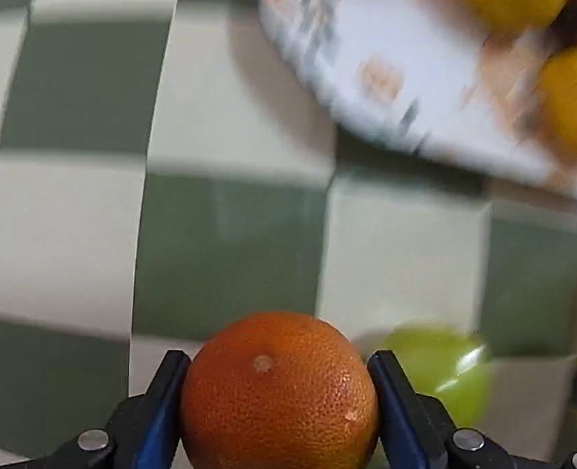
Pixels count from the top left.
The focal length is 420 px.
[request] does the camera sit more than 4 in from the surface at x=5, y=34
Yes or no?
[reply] Yes.
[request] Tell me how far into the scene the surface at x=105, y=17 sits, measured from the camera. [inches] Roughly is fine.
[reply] 7 in.
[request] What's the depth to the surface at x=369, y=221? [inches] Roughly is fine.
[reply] 7 in.
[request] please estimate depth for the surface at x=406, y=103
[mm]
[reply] 173 mm.
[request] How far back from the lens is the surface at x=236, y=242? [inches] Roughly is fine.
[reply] 7 in.
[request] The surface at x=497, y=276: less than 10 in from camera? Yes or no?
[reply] Yes.
